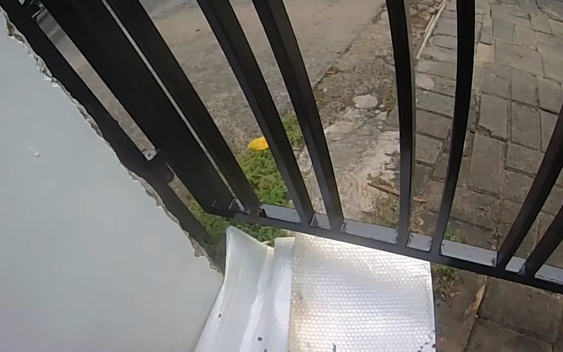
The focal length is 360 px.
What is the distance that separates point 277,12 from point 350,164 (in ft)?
2.23

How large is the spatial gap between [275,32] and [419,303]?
60.8 cm

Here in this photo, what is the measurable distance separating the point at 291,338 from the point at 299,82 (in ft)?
1.66

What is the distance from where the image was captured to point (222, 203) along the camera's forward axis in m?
0.81

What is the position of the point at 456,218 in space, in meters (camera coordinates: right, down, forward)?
(0.430, 0.086, 0.793)

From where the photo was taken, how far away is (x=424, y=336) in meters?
0.65

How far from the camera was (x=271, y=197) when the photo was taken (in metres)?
0.98

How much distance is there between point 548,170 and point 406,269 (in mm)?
452

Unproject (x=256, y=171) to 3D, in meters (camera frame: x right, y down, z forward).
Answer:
(-0.077, -0.013, 1.094)

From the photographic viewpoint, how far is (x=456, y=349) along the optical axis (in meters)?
0.62

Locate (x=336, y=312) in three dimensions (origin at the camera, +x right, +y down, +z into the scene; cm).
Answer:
(12.3, 28.3, 71.2)

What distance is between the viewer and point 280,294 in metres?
0.75

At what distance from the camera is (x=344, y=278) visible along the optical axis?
758 mm

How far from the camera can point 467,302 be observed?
0.67 meters

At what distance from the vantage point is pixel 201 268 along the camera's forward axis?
0.69 meters

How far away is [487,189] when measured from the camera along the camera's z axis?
32.90 inches

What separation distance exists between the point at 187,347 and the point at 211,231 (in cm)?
32.8
